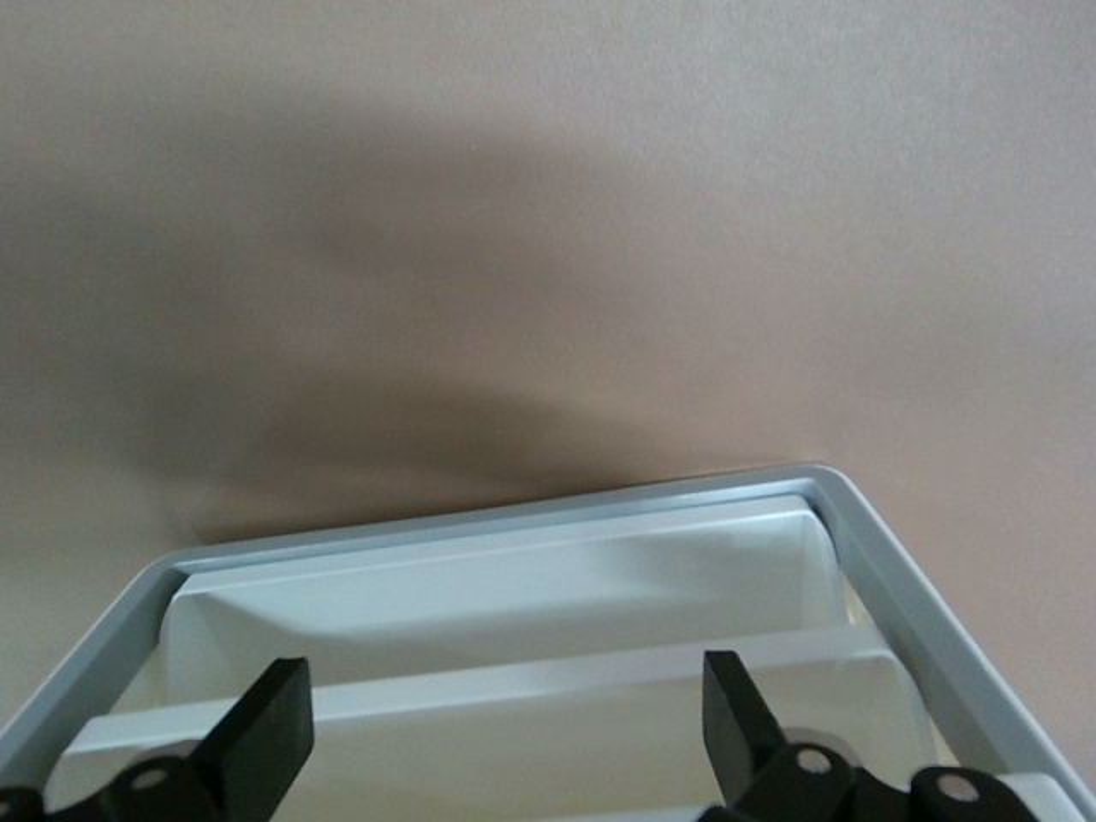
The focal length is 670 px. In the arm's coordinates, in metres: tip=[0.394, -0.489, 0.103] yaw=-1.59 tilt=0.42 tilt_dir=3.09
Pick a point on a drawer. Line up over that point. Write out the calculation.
Drawer: at (516, 600)
Where the gripper would land: (528, 442)
Offset right in the image ≈ -0.006 m
Offset up in the image ≈ -0.056 m
Image right, in the arm's axes = (cos(yaw), sin(yaw)) = (cos(-1.59), sin(-1.59)) = (-0.019, -1.000)
Image up, in the arm's axes = (-sin(yaw), cos(yaw)) = (1.000, -0.019)
Move = offset right × image right + offset up × image up = -0.006 × (-0.019, -1.000) + (-0.056) × (1.000, -0.019) = (-0.056, 0.007) m
New position = tip + move = (0.394, -0.489) + (-0.056, 0.007) = (0.338, -0.482) m
Distance to move = √((-0.056)² + 0.007²) = 0.056 m
Lined up before the move (within 0.02 m)? 0.056 ≥ 0.02, so no
